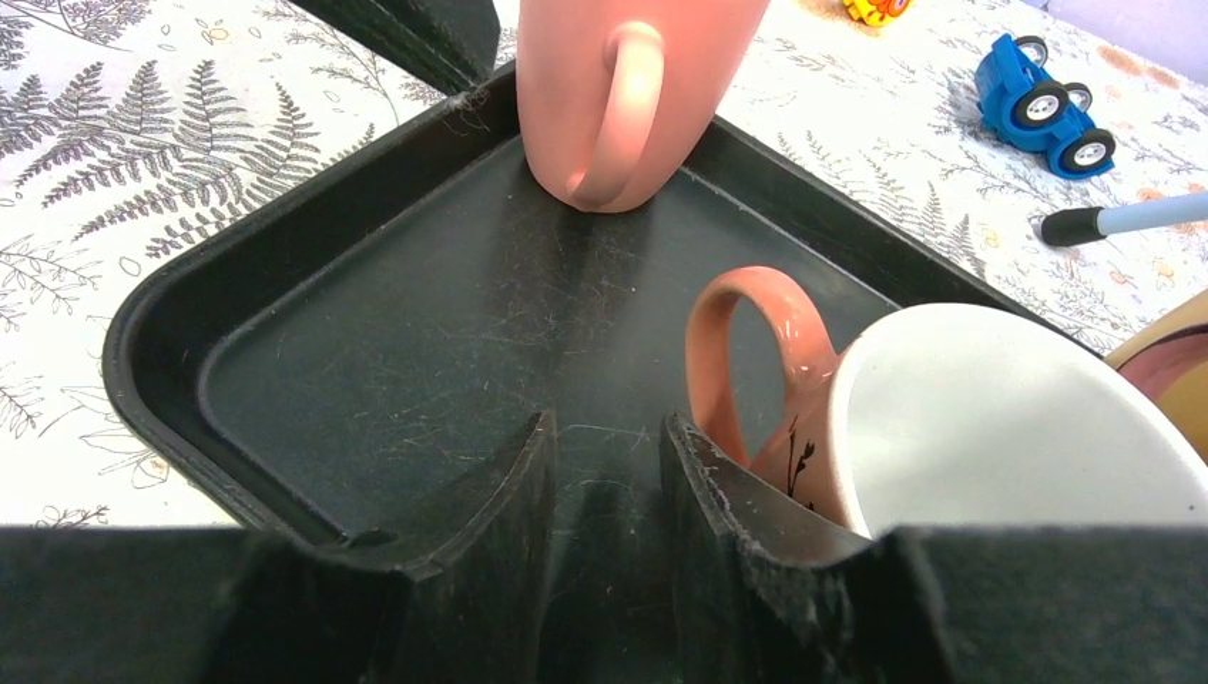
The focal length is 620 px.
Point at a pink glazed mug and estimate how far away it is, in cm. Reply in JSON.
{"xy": [627, 63], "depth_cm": 16.4}
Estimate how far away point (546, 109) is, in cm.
21.7
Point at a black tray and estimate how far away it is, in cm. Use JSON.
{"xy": [416, 307], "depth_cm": 21.4}
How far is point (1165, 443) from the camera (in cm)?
12.5
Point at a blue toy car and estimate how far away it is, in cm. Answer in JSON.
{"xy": [1033, 107], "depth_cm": 34.3}
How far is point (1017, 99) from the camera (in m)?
0.341
